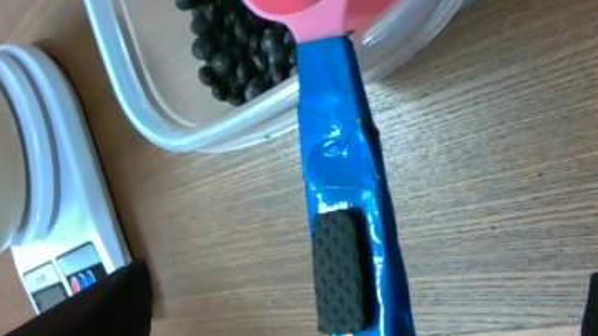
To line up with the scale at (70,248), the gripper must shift left.
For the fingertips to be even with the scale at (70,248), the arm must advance 22 cm.
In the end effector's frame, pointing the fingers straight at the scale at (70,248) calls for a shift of 21 cm left and 17 cm down.
